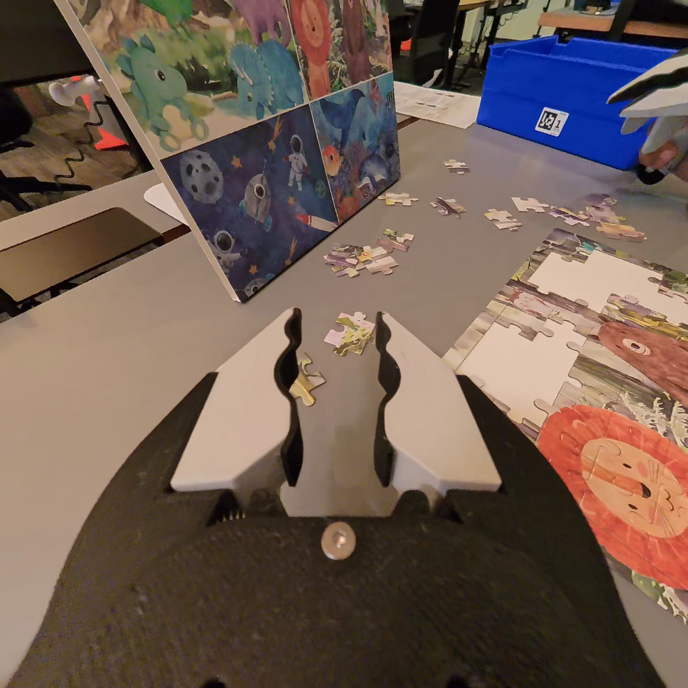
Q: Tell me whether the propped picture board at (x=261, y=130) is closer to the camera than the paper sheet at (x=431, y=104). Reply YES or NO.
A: YES
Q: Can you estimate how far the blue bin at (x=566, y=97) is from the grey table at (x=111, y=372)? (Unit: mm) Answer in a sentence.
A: The Euclidean distance from the grey table at (x=111, y=372) to the blue bin at (x=566, y=97) measures 670 mm.
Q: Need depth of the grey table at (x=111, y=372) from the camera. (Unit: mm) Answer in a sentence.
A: The grey table at (x=111, y=372) has a depth from the camera of 209 mm.
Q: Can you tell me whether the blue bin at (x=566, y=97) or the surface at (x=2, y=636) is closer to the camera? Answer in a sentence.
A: For the blue bin at (x=566, y=97) versus the surface at (x=2, y=636), closer to the camera is the surface at (x=2, y=636).
